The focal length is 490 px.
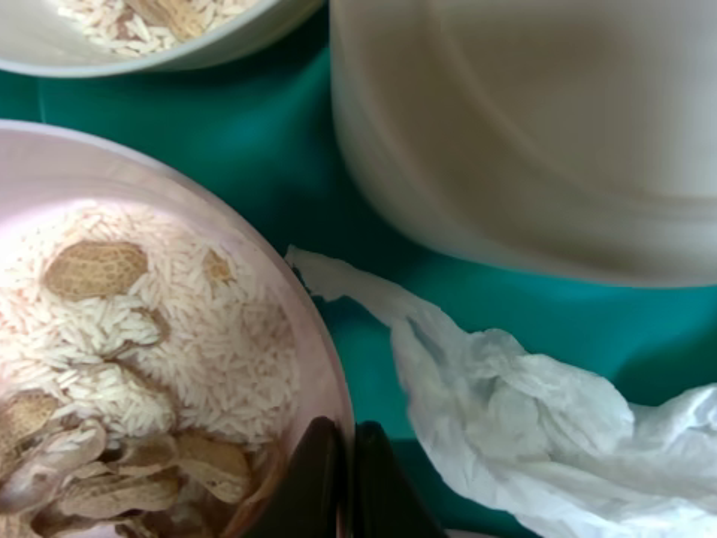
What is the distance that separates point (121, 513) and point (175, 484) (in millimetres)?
14

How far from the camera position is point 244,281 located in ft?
0.370

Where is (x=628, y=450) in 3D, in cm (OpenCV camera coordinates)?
(5.6, 3.8, 10.1)

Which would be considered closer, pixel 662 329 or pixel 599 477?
pixel 599 477

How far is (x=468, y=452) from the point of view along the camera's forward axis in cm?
10.4

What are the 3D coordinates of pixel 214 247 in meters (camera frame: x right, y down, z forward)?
(-0.034, -0.005, 0.113)

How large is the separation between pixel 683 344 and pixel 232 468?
0.115m

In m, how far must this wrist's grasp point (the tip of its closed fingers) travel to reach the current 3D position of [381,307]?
0.032

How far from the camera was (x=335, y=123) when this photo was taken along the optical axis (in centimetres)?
11.9

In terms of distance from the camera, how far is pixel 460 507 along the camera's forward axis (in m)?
0.130

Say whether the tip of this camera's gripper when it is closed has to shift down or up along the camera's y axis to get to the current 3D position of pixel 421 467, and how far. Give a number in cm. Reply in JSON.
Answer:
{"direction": "down", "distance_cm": 1.9}

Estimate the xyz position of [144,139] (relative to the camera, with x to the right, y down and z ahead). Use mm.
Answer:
(-56, -34, 126)

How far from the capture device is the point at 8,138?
8.8 centimetres

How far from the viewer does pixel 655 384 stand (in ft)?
0.410

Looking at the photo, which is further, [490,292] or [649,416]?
[490,292]

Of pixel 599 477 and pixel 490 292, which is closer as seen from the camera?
pixel 599 477

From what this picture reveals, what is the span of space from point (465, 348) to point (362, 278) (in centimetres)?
2.9

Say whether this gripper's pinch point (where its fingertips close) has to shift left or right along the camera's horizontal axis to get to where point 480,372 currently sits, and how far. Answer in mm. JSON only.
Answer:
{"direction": "right", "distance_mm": 30}

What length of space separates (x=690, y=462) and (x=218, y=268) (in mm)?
107

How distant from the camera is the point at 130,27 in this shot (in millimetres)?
112

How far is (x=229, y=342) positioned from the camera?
11.4cm

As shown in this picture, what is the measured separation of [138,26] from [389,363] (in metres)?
0.102

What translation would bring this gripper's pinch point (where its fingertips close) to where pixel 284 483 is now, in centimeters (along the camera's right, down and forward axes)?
(-0.7, -0.4, -2.8)

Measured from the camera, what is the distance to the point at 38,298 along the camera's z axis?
11.0cm
